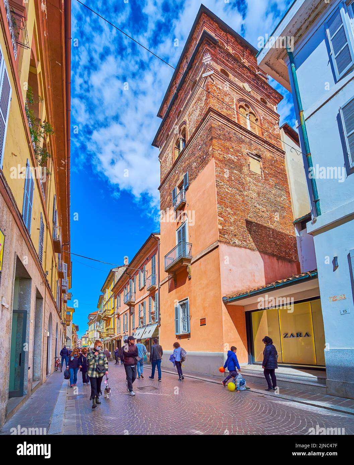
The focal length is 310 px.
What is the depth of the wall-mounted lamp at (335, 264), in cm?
793.0
